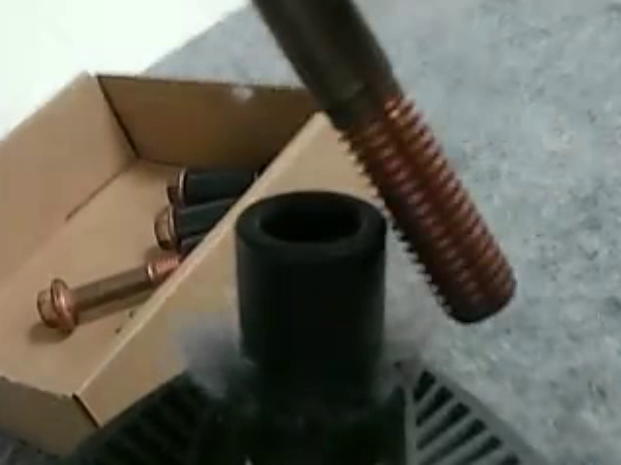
Say whether the surface at (x=231, y=12) is located less than 20 cm from the camera that shot this. True or false? -> false
Estimate the distance that separates the surface at (x=274, y=233) and the surface at (x=305, y=139). -> 18.6 cm
Checking: how far is the surface at (x=532, y=393) from the surface at (x=579, y=290)? -> 4.3 cm
Determine the distance from the surface at (x=0, y=278) to the surface at (x=403, y=153). -> 32.3 cm
Please tell me the depth of the surface at (x=532, y=393) as seen from the camera. -> 24.9 cm
